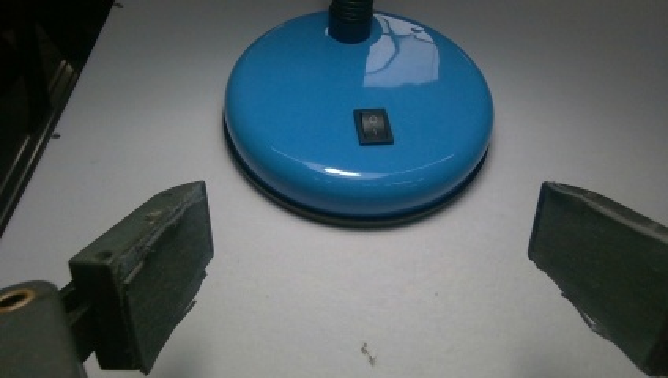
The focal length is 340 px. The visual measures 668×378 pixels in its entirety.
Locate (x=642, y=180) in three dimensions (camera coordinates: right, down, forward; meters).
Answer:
(0.159, -0.004, 0.174)

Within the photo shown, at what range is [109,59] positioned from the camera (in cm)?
21.0

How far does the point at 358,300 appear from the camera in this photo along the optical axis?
0.13 metres

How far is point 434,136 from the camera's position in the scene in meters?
0.15

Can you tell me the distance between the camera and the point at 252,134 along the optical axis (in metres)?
0.15

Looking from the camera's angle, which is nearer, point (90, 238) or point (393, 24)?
point (90, 238)

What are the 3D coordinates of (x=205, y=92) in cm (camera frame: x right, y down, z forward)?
(-7.3, -5.6, 19.7)

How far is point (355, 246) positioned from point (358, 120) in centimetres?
5.6

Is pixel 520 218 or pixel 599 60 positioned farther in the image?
pixel 599 60

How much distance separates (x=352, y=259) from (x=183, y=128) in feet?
0.37

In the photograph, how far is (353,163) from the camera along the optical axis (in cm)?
14.3

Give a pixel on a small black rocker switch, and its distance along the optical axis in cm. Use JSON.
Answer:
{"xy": [372, 126], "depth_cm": 15.1}

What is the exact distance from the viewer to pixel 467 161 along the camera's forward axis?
0.493 feet

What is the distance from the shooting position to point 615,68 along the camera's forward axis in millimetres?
225

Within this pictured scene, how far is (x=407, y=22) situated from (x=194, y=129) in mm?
134

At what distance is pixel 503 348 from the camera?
126 millimetres

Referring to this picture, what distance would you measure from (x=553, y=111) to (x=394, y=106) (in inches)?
4.31

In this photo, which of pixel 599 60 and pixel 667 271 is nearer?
pixel 667 271
